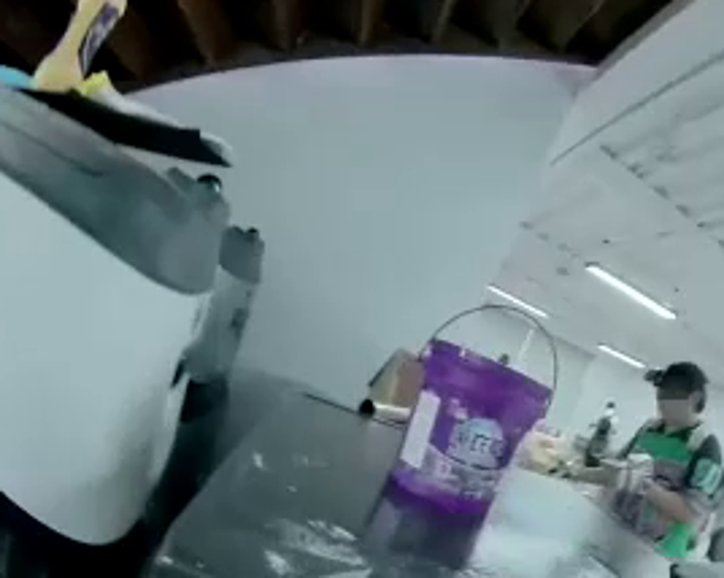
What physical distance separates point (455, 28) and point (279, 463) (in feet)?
5.900

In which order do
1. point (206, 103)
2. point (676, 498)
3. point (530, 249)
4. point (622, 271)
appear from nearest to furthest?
point (676, 498) → point (206, 103) → point (622, 271) → point (530, 249)

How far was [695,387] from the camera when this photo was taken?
3.649 ft

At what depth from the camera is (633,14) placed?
1.335 m

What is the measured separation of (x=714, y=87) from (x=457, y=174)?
130.2 cm

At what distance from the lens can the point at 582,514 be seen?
506mm

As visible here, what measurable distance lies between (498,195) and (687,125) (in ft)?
3.933

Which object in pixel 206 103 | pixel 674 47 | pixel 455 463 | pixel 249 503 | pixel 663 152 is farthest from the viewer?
pixel 663 152

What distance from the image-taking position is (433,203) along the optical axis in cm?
168.2

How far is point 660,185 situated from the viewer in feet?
7.440

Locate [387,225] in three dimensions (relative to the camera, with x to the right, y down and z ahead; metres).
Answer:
(0.095, -0.251, 1.673)

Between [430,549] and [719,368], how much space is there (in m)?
5.579

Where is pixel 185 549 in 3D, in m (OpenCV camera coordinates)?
(-0.110, 0.138, 0.212)

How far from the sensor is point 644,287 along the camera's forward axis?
11.969 ft

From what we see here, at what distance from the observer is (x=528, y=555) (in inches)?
12.79

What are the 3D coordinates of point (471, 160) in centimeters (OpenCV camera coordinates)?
(42.8, -55.1, 169.3)

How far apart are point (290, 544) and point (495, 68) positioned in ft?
6.246

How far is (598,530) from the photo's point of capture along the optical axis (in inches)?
17.64

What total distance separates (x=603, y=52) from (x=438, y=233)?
3.892ft

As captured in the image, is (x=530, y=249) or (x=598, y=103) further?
(x=530, y=249)

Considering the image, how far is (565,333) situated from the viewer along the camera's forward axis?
5246mm

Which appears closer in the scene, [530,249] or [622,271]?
[622,271]

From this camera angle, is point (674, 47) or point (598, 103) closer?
point (674, 47)
